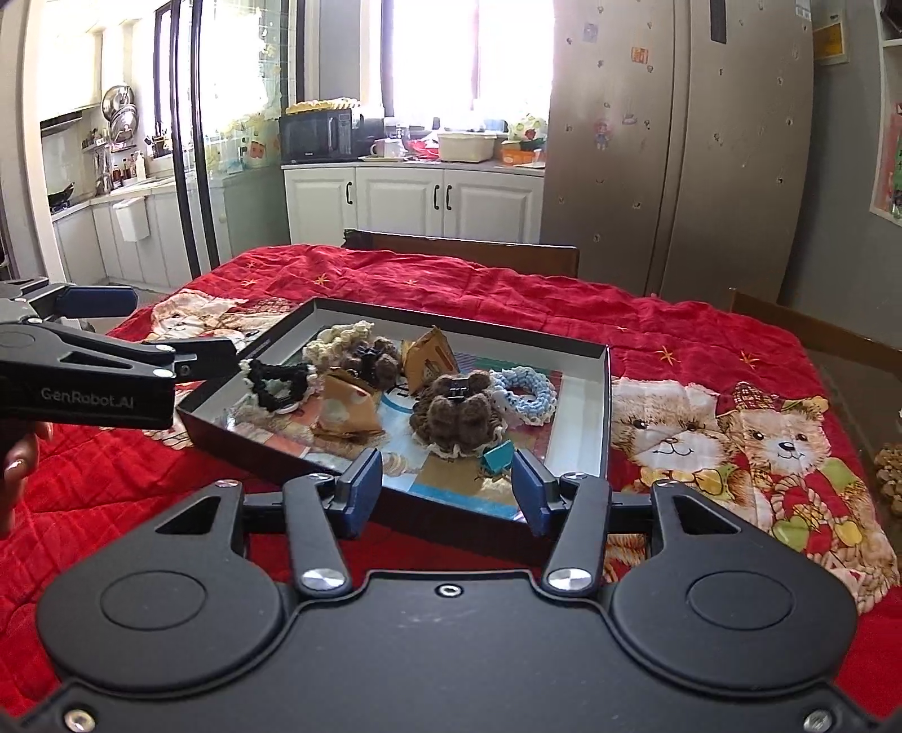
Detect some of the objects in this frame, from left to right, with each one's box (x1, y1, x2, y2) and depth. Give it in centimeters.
1. red tablecloth: [0, 246, 902, 715]; 23.5 cm
2. white plastic container: [113, 197, 150, 242]; 210.6 cm
3. black shallow box: [178, 298, 611, 566]; 31.7 cm
4. black microwave: [279, 107, 384, 164]; 178.0 cm
5. cream scrunchie: [303, 321, 374, 372]; 37.6 cm
6. brown paper packet: [311, 369, 383, 440]; 30.5 cm
7. brown fluffy hair clip: [340, 337, 400, 391]; 35.8 cm
8. wooden chair: [343, 229, 579, 278]; 72.2 cm
9. brown paper packet: [402, 326, 459, 394]; 35.7 cm
10. brown fluffy hair clip: [410, 371, 505, 457]; 28.9 cm
11. white plastic container: [437, 132, 496, 163]; 173.6 cm
12. blue white scrunchie: [490, 366, 557, 426]; 32.9 cm
13. gray refrigerator: [541, 0, 813, 307]; 106.7 cm

